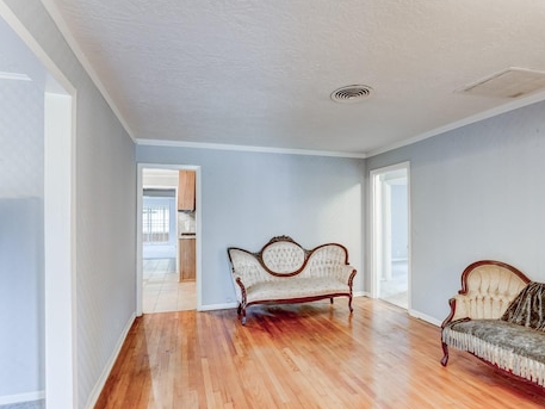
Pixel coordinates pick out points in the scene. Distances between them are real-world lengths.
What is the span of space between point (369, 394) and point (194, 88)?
2679 mm

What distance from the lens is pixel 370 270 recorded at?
5.29 m

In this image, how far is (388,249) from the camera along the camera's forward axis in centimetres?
583

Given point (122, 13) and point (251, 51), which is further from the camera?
point (251, 51)

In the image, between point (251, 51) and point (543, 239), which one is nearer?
point (251, 51)

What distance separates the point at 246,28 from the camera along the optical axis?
6.08 feet

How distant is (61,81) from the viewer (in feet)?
5.89

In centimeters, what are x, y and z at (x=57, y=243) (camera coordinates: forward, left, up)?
(188, 118, -22)

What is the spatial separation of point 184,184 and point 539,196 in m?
6.20

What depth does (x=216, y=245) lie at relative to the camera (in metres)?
4.75

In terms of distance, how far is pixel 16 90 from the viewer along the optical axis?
2404 mm

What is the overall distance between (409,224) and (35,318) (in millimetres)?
4076

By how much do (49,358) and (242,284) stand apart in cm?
247

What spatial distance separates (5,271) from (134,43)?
1762mm

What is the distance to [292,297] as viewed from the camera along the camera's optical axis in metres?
4.21

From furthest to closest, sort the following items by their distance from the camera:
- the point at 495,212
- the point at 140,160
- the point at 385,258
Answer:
the point at 385,258, the point at 140,160, the point at 495,212

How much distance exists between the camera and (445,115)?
341cm

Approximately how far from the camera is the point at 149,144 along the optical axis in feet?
14.9

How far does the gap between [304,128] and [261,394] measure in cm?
275

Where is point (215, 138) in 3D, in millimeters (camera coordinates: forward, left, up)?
(4432, 744, 859)

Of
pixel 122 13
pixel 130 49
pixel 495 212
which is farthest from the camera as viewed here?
pixel 495 212

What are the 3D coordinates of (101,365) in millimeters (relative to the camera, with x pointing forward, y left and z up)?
(2562, 1291, -1225)

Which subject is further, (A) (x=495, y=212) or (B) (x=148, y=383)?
(A) (x=495, y=212)
